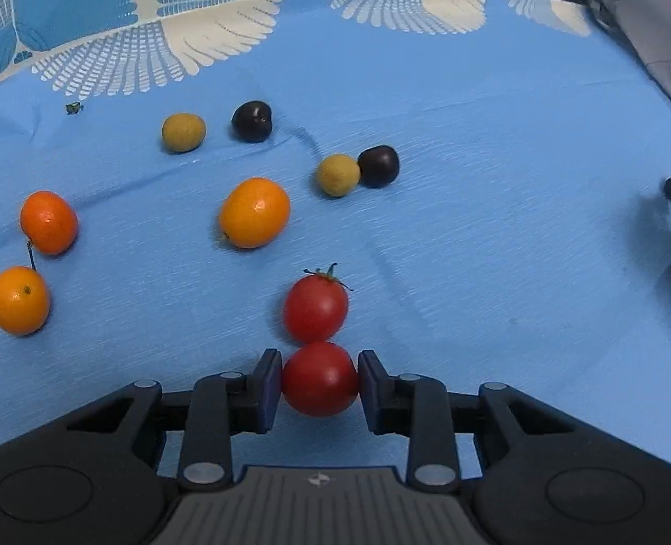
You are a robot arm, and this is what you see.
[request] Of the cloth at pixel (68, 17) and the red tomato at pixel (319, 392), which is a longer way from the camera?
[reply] the cloth
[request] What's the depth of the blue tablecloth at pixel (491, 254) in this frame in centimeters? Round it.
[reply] around 23cm
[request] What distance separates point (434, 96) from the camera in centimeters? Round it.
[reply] around 30cm
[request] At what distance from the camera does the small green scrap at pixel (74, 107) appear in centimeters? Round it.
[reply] around 25cm
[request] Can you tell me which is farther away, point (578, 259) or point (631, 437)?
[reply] point (578, 259)
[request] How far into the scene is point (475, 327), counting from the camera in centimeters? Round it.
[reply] around 20cm
